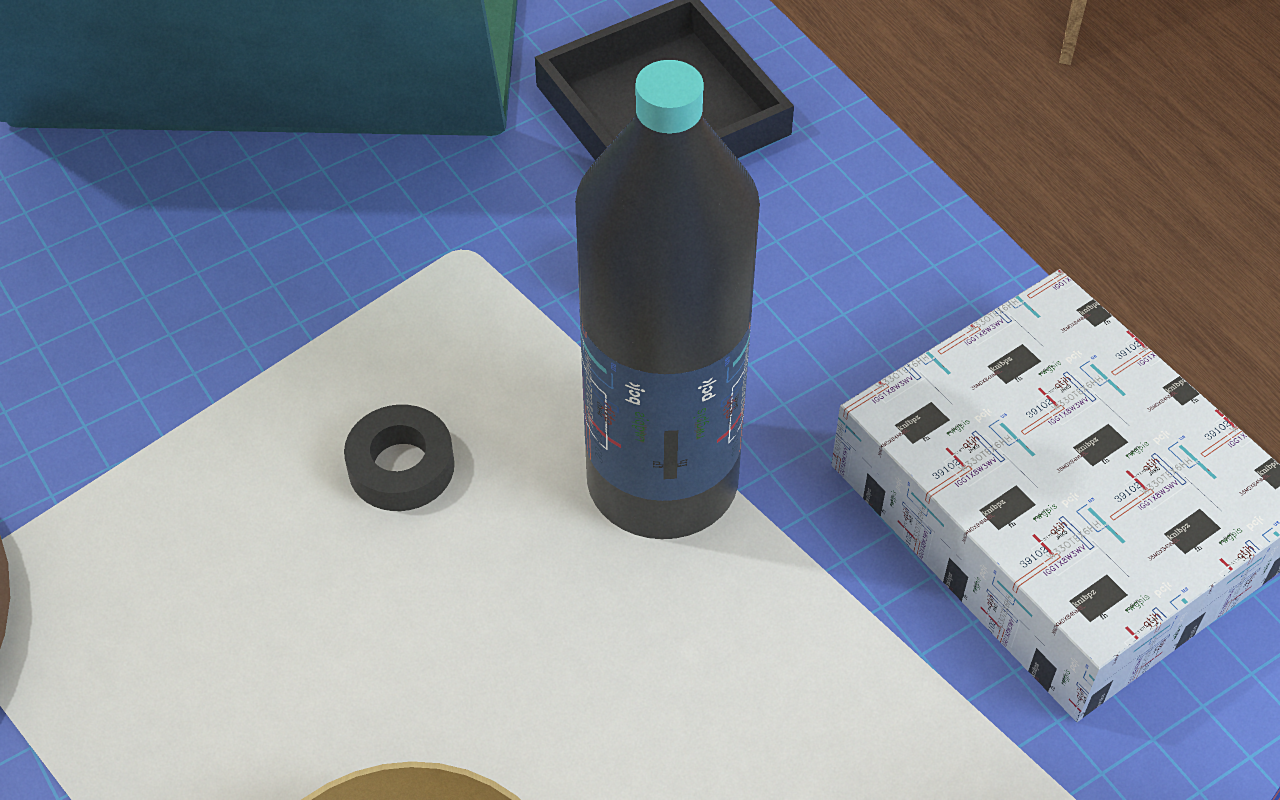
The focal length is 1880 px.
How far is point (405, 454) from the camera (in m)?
1.093
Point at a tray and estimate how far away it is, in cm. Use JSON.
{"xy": [664, 31], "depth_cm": 129.1}
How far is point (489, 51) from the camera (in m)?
1.128
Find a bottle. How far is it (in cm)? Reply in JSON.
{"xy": [665, 312], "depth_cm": 89.4}
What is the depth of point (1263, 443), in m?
1.909
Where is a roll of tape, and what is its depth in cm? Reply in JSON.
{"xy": [405, 482], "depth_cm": 105.9}
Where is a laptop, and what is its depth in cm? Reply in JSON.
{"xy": [258, 65], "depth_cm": 115.3}
